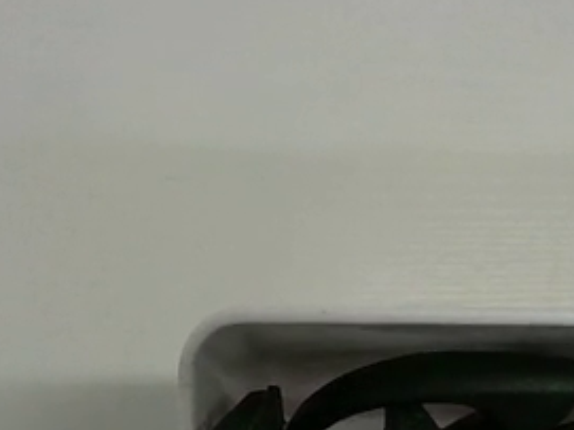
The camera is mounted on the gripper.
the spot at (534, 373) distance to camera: 13 centimeters
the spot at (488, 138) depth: 27 centimeters
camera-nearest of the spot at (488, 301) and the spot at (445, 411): The spot at (445, 411)
